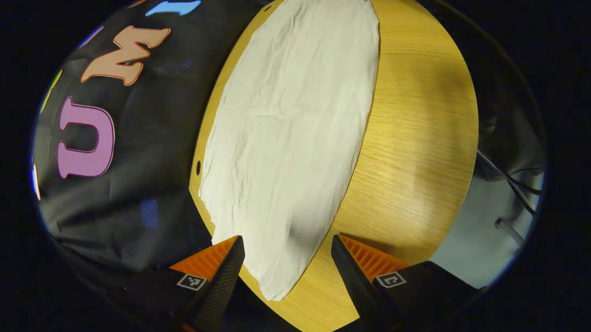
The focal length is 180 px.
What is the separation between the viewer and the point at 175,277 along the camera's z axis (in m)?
0.058

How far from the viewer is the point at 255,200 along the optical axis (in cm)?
23.6

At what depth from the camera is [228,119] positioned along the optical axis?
0.363m

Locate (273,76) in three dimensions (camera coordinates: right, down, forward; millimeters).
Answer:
(-35, -165, 247)

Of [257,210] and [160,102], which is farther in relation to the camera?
[160,102]

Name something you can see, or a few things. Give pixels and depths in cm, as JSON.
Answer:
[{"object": "white trousers", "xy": [293, 131], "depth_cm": 19.6}, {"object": "table", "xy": [417, 131], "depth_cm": 10.3}]

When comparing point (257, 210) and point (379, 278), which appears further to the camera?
point (257, 210)

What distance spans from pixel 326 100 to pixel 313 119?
2.6 centimetres

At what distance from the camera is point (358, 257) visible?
97mm

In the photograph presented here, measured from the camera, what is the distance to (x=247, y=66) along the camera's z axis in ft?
1.177

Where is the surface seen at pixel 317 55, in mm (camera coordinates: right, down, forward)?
(31, -165, 182)

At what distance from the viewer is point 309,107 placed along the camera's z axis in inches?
7.18

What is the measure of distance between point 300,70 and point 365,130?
139 mm

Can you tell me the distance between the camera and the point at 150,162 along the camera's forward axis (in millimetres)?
504

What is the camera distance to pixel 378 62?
124 millimetres

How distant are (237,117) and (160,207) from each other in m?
0.587

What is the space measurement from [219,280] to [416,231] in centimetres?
13.6
